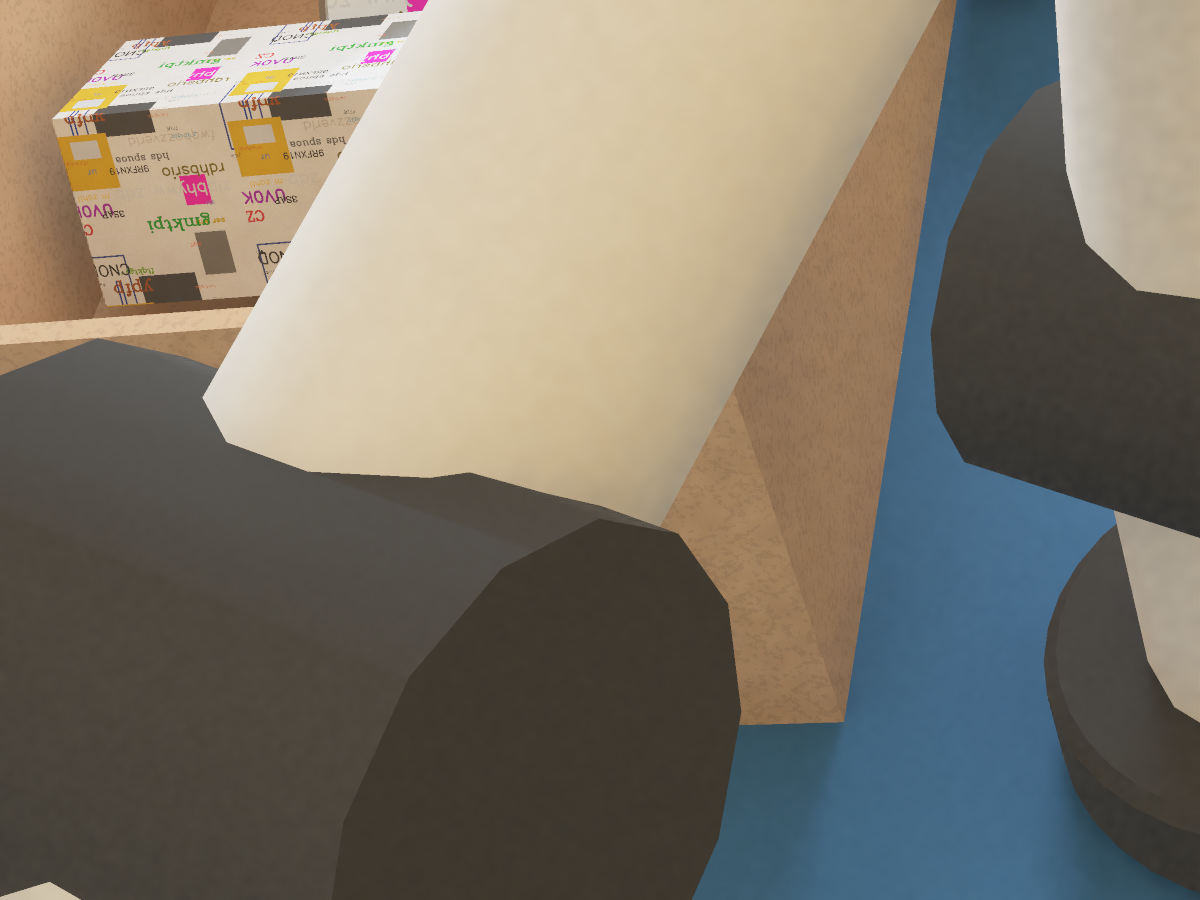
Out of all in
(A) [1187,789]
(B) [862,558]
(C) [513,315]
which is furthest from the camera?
(B) [862,558]

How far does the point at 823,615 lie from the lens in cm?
91.3

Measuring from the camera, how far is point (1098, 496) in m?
0.787

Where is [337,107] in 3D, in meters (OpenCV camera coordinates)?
(-0.084, -0.110, 1.051)

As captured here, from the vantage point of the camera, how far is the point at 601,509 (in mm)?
529

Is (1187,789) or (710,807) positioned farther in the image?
(1187,789)

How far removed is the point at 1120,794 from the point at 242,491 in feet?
1.276

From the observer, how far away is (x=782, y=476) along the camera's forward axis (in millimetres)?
879

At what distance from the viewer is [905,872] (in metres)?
0.887

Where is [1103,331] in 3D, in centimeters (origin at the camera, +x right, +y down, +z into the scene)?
(11.6, -2.7, 75.4)

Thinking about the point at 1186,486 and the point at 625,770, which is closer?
the point at 625,770

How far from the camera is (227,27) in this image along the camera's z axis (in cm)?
124.3

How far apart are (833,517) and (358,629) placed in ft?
1.485

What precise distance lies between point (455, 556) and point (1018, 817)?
42.5cm

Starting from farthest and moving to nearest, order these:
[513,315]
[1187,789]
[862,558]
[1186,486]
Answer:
[862,558] > [1187,789] > [1186,486] > [513,315]

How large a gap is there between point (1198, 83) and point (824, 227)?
24.2cm

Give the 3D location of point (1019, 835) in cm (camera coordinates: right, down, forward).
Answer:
(11.4, 10.4, 88.5)

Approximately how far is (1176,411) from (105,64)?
49.4 cm

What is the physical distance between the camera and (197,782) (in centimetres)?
49.5

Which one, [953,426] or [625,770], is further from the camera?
[953,426]

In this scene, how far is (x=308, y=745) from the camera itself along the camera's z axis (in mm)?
485

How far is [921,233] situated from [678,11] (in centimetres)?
53.4

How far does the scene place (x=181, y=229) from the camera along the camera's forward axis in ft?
3.570
